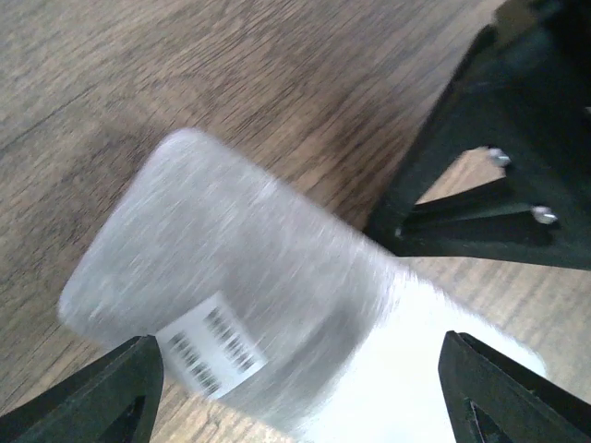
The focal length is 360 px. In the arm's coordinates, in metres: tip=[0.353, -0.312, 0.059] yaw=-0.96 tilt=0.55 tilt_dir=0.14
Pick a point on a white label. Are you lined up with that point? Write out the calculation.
White label: at (210, 351)
Where the gripper would land: (289, 343)
Error right in the picture ≈ -0.024 m
Error up in the picture ≈ -0.001 m
Picture right, in the arm's axes = (cos(yaw), sin(yaw)) = (cos(-0.96), sin(-0.96)) = (0.574, -0.819)
Picture up, in the arm's axes = (-sin(yaw), cos(yaw)) = (0.819, 0.574)
Move = error right · picture right + error up · picture up = -0.024 · (0.574, -0.819) + (-0.001) · (0.819, 0.574) = (-0.015, 0.019) m
Goal = tip + move = (0.353, -0.312) + (-0.015, 0.019) = (0.338, -0.293) m
Length of the move = √((-0.015)² + 0.019²) = 0.024 m
Lined up (within 0.02 m)? 0.024 ≥ 0.02, so no
